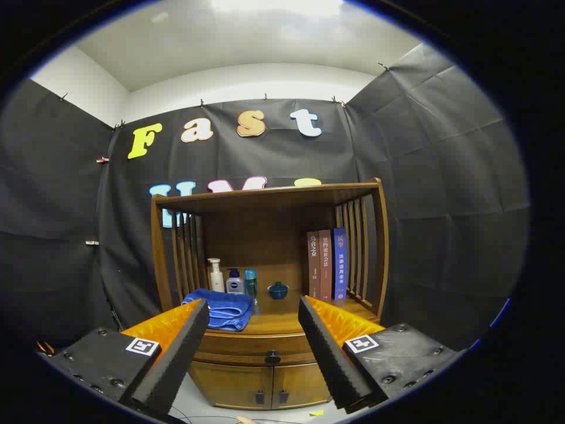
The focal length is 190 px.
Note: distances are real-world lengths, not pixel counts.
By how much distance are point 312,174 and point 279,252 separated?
774 millimetres

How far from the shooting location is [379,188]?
449 millimetres

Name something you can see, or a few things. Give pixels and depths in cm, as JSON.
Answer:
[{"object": "small dark-blue bottle", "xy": [235, 282], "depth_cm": 60.3}, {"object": "little teal lidded bowl", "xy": [278, 289], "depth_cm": 60.2}, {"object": "folded blue towel", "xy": [221, 307], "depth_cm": 41.3}]

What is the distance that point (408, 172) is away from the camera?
3.104 feet

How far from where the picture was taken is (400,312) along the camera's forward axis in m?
0.809

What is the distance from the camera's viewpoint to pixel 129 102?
1.269m

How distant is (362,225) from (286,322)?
385 millimetres

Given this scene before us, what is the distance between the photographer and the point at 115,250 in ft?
2.964

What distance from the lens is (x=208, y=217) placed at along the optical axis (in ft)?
2.421

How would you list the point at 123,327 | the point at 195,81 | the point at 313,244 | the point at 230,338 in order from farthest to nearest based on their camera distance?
the point at 195,81, the point at 123,327, the point at 313,244, the point at 230,338

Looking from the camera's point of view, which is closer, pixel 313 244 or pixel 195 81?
pixel 313 244

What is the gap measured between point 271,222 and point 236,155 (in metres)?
0.757

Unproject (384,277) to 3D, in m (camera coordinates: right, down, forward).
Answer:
(0.252, 0.172, 0.395)

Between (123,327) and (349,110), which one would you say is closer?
(123,327)

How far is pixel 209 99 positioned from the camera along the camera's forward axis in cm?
136.3

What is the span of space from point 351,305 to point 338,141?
1.337m

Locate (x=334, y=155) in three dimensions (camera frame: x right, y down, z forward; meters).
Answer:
(0.402, -0.480, 1.361)

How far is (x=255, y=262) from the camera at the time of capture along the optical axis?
2.370ft
